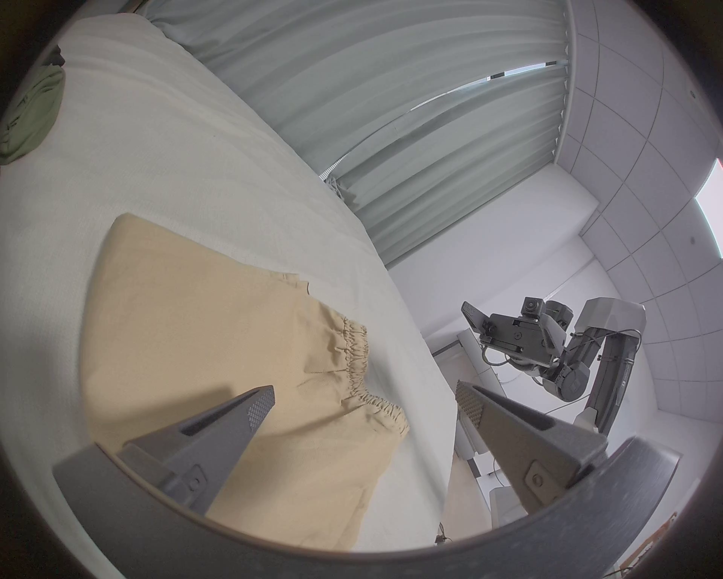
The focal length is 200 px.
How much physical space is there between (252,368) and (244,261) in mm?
124

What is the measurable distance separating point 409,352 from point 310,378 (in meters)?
0.464

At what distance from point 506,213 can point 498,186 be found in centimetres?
30.6

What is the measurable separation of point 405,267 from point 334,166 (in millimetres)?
1350

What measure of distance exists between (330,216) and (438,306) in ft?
5.325

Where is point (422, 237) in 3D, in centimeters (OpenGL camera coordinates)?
(65.6, 55.7, -200.4)

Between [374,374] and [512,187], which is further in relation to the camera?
[512,187]

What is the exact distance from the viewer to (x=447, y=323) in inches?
87.98

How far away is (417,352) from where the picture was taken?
0.679 m

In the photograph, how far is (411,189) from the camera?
1.455 meters

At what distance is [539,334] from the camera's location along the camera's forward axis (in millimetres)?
191

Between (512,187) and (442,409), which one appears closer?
(442,409)

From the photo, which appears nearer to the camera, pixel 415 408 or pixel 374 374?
pixel 374 374

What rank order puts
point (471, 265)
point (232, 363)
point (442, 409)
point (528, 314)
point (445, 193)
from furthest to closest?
point (471, 265), point (445, 193), point (442, 409), point (528, 314), point (232, 363)

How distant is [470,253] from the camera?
1.894 m

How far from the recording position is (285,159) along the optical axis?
1.996 ft

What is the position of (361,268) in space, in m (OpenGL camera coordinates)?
(0.001, 0.071, -0.661)

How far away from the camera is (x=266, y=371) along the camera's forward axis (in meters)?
0.137

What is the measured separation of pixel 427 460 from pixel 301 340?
13.71 inches

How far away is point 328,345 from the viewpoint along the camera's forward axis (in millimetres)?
206

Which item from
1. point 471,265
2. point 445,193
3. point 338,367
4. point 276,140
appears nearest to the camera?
point 338,367

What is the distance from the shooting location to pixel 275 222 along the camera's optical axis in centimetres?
30.4

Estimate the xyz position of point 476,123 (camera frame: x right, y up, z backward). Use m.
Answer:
(0.824, 1.193, -1.005)
